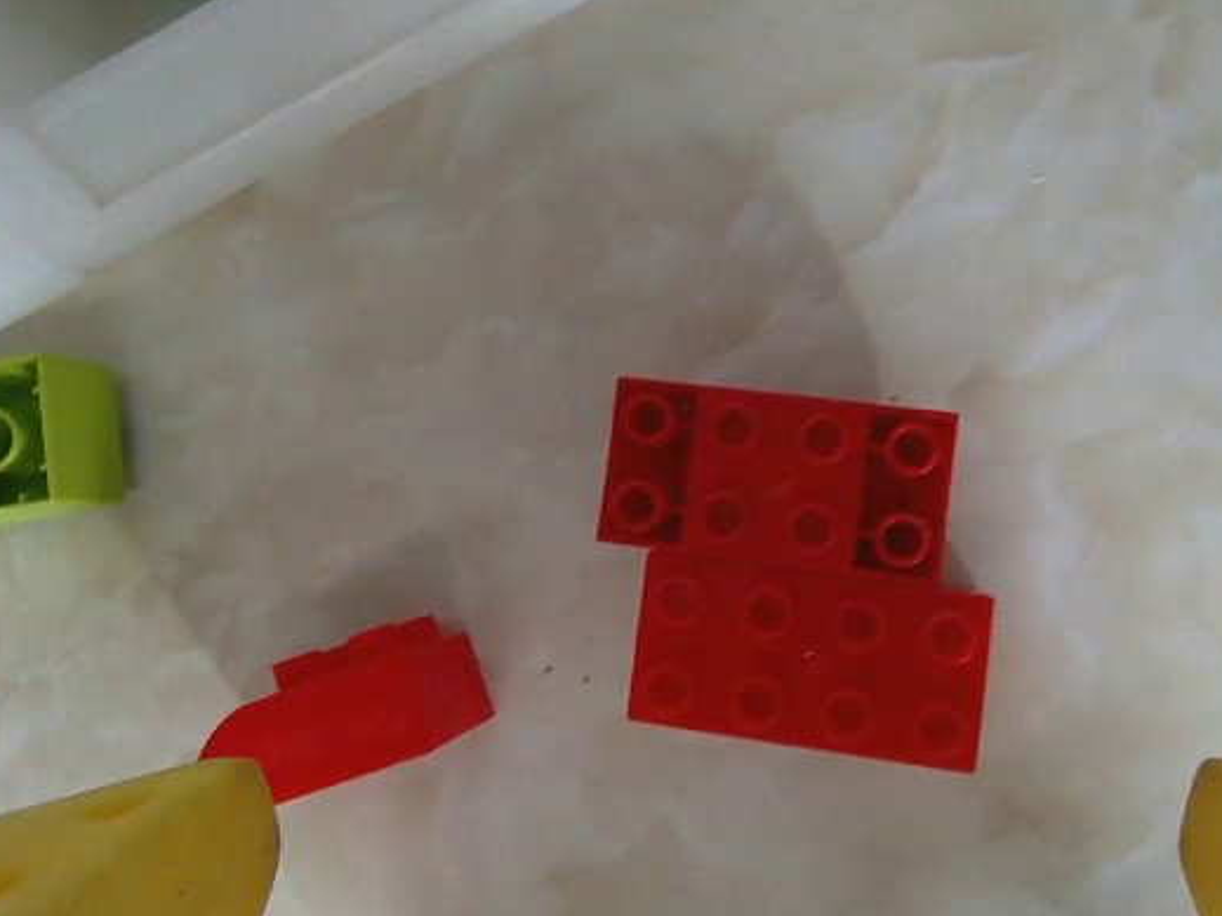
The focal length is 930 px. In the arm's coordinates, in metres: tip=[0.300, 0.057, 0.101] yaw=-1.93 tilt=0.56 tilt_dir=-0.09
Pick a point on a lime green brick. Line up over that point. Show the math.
Lime green brick: pixel (38, 439)
Where the gripper would land: (794, 690)
Gap right in the image ≈ -0.157 m
Gap up in the image ≈ 0.048 m
Image right, in the arm's axes = (cos(yaw), sin(yaw)) = (cos(-1.93), sin(-1.93)) = (-0.352, -0.936)
Image up, in the arm's axes = (-sin(yaw), cos(yaw)) = (0.936, -0.352)
Move = gap right × image right + gap up × image up = -0.157 × (-0.352, -0.936) + 0.048 × (0.936, -0.352) = (0.100, 0.130) m
New position = tip + move = (0.300, 0.057) + (0.100, 0.130) = (0.400, 0.187) m
Length of the move = √(0.100² + 0.130²) = 0.164 m
Lined up already (within 0.02 m)? 0.164 ≥ 0.02, so no
